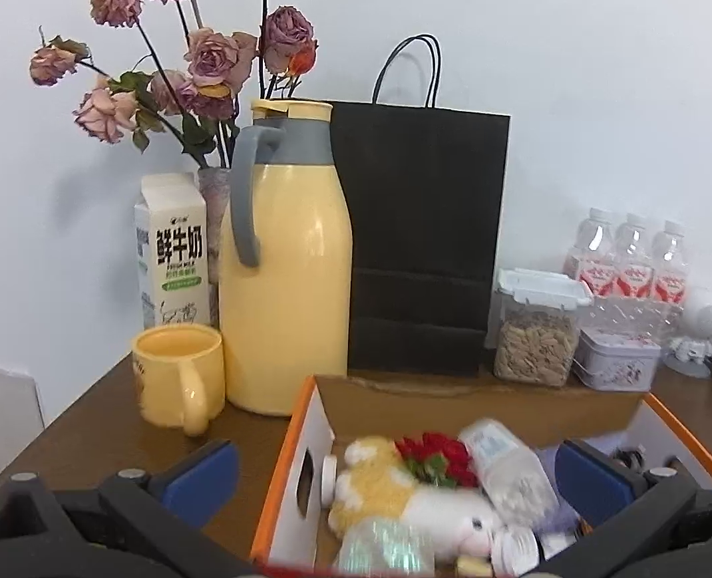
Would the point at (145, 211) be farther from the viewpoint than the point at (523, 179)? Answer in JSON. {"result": false}
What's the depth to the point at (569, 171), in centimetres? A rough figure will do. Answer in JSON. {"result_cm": 66}
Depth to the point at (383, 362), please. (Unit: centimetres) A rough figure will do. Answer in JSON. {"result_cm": 64}
